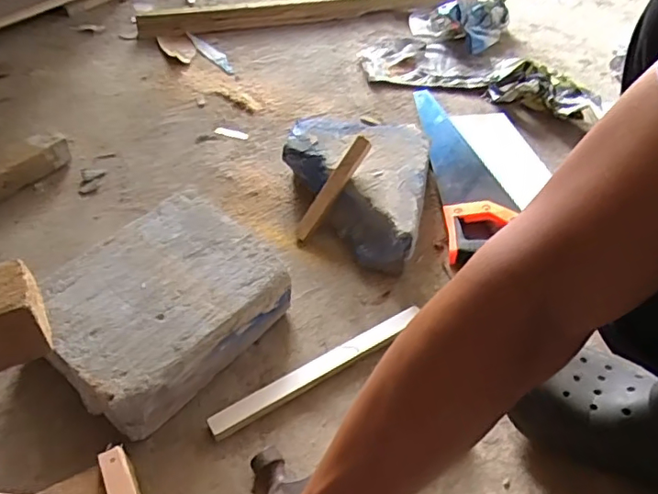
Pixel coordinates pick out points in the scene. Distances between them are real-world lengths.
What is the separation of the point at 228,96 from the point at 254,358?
55.7 centimetres

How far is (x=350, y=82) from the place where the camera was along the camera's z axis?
1.056 meters

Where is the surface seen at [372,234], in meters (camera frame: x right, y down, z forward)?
(0.055, -0.016, 0.695)

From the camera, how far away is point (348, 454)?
32.3 cm

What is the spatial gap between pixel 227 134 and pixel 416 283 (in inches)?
16.70

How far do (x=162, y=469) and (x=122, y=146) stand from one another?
1.788 ft

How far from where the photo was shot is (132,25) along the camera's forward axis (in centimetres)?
114.0

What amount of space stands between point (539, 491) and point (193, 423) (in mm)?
345

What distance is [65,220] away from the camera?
0.754 meters

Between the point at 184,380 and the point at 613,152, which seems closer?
the point at 613,152

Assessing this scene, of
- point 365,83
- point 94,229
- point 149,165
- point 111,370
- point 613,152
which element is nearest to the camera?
point 613,152

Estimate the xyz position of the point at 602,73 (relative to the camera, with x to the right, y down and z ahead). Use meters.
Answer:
(0.562, -0.356, 1.126)

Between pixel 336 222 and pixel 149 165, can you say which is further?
pixel 149 165

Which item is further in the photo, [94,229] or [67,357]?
[94,229]

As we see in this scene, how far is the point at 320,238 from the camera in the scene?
0.755m

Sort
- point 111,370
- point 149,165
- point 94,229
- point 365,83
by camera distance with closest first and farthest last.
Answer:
point 111,370 → point 94,229 → point 149,165 → point 365,83

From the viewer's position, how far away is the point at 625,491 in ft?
1.715

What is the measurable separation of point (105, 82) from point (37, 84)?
0.130 m

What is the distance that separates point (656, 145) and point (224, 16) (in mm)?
1099

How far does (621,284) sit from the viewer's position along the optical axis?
263 millimetres

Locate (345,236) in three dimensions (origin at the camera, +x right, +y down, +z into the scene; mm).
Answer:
(22, -14, 743)

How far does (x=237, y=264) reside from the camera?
0.612m

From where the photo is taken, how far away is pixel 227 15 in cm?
118.2
